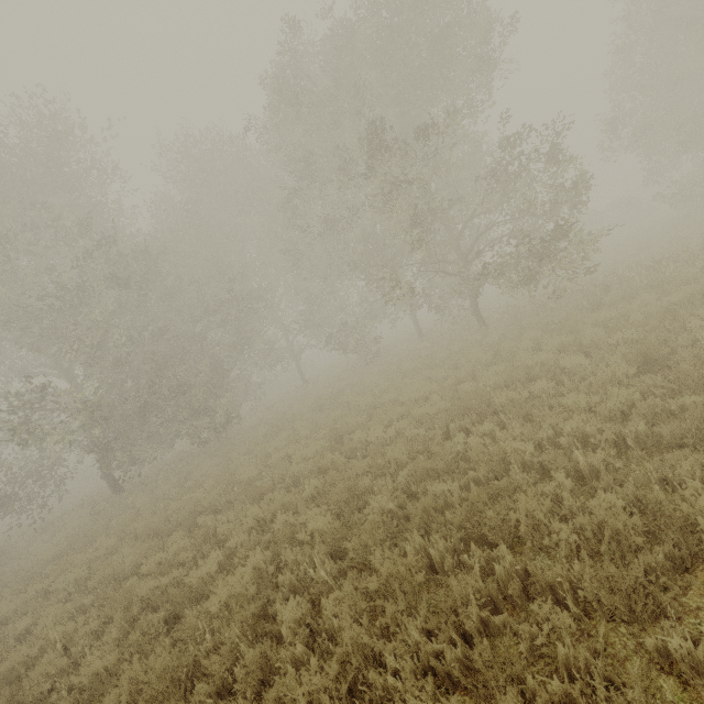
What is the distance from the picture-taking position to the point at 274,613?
15.8 ft

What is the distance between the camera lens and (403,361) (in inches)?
663

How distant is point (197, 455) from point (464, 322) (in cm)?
1593

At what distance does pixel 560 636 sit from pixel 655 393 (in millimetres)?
4604

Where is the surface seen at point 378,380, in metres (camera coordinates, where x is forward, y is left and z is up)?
(15.71, -1.20, -1.25)

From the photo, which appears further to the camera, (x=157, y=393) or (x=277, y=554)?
(x=157, y=393)

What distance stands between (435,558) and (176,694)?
3.20 meters

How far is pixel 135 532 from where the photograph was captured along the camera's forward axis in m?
10.9

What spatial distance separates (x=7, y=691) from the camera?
202 inches

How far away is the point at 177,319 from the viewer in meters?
17.4

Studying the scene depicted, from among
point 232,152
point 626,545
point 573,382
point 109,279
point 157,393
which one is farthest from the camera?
point 232,152

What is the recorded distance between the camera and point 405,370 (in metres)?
14.7

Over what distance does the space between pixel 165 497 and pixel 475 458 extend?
12572mm

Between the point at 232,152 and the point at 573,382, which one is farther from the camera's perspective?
the point at 232,152

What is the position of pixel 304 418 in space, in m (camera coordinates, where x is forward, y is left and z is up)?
(14.59, 1.98, -2.76)

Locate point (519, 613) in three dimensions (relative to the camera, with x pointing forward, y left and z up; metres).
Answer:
(3.34, -1.59, -2.48)

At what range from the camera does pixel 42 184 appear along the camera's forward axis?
1555 centimetres

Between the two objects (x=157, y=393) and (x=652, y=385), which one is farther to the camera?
(x=157, y=393)

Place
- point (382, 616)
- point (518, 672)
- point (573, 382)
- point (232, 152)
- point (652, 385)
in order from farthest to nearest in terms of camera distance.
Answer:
1. point (232, 152)
2. point (573, 382)
3. point (652, 385)
4. point (382, 616)
5. point (518, 672)

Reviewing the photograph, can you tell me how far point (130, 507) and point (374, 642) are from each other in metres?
14.3

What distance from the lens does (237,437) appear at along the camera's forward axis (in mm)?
17453

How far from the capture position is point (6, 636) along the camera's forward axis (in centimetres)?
757

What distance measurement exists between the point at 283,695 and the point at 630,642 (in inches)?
125
